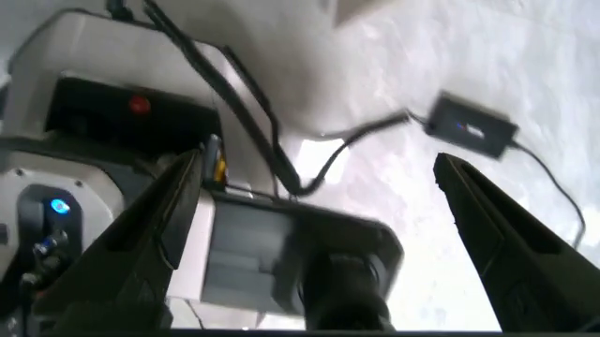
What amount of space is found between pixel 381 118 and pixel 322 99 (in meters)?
0.15

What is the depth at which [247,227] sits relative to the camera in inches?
12.92

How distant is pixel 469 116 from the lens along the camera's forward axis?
68.9 centimetres

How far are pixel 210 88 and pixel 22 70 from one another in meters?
0.29

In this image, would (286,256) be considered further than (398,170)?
No

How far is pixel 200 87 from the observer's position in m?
0.49

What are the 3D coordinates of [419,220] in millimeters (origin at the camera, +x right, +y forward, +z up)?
(335, 851, -148)

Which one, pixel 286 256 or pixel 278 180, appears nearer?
pixel 286 256

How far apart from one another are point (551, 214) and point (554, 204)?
0.111ft

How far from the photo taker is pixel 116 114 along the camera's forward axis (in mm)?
493

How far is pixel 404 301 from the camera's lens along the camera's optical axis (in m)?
0.97

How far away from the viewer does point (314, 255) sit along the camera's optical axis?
0.34 m

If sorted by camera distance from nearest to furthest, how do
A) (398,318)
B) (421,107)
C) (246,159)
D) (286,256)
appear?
(286,256) < (246,159) < (421,107) < (398,318)

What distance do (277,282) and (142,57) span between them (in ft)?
1.27

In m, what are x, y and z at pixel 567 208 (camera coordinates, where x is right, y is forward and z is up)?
(0.747, 0.845, -0.114)

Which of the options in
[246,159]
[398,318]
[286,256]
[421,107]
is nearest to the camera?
[286,256]

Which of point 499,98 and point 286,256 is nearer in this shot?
point 286,256

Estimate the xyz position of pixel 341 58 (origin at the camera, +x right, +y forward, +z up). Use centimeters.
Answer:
(9.7, 69.6, 24.8)

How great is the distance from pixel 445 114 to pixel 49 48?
2.447 feet

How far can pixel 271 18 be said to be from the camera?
0.67m

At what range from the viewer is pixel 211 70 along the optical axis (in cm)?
47.7

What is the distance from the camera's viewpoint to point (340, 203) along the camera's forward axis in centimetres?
82.9

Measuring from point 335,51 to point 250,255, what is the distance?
52.2 centimetres
